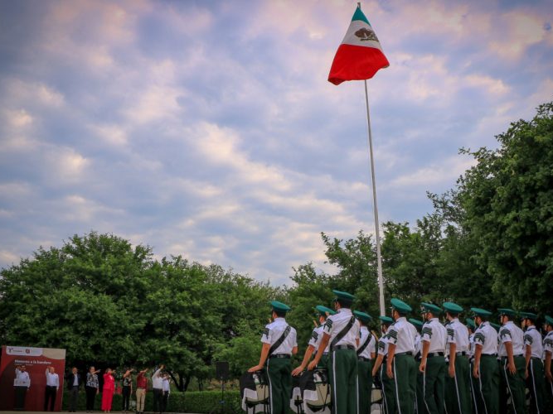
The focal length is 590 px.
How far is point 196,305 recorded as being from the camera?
3849 cm

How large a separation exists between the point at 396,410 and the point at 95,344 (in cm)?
2748

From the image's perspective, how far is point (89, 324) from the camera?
3477cm

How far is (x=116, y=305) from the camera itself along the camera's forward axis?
36706mm

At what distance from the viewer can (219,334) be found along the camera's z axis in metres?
40.9

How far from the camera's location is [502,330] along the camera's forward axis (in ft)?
42.8

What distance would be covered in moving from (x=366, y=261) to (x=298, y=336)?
4901 millimetres

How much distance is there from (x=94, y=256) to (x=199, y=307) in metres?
7.93

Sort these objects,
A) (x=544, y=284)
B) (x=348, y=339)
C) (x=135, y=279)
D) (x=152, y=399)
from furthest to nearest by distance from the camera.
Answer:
1. (x=135, y=279)
2. (x=152, y=399)
3. (x=544, y=284)
4. (x=348, y=339)

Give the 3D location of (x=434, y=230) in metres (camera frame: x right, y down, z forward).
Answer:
(7.60, 1.14, 28.29)

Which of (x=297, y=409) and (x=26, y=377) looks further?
(x=26, y=377)

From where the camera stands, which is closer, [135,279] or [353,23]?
[353,23]

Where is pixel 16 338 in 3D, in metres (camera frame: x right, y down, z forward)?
(-15.33, 7.74, 34.83)

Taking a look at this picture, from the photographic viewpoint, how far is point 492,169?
765 inches

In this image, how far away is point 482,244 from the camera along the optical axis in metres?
18.8

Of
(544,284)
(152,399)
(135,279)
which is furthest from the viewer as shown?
(135,279)

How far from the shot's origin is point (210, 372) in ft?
128

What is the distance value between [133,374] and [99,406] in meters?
9.14

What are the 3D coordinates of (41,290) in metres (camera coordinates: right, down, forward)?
(-14.71, 5.23, 37.07)

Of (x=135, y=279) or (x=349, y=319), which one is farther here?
(x=135, y=279)

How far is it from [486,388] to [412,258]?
13.7 m

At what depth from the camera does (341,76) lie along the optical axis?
19.8 m

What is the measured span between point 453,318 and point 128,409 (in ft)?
74.0
